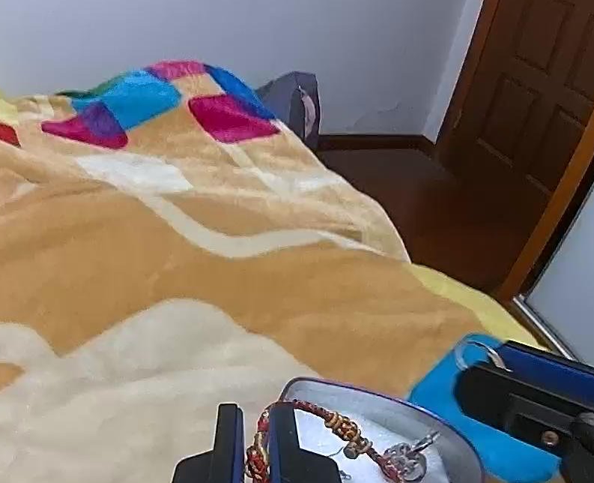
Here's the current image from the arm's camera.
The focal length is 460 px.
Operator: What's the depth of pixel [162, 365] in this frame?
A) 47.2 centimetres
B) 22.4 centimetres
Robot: B
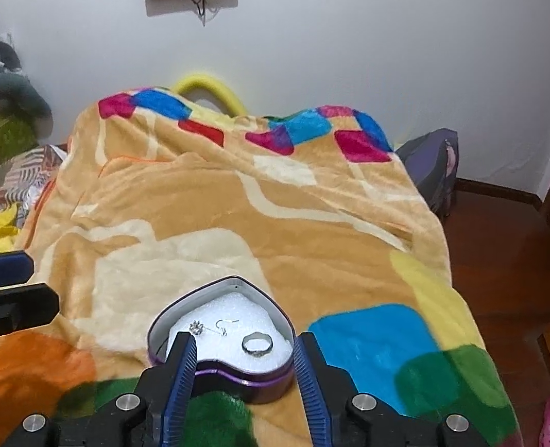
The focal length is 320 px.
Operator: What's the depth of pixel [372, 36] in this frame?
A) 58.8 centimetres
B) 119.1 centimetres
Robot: B
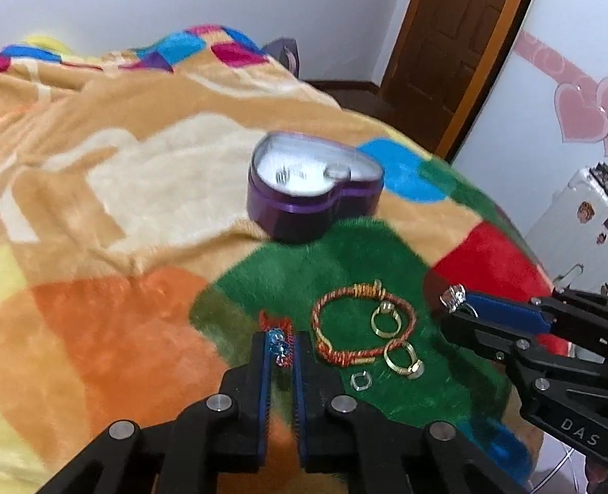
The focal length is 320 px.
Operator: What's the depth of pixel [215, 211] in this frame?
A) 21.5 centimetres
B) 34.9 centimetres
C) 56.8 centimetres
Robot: A
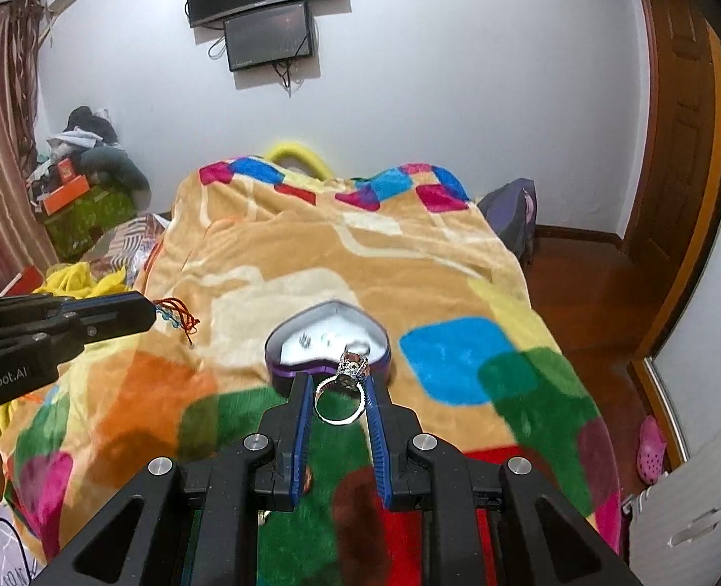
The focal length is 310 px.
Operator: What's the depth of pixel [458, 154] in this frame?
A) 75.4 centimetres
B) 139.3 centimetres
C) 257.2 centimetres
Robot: B
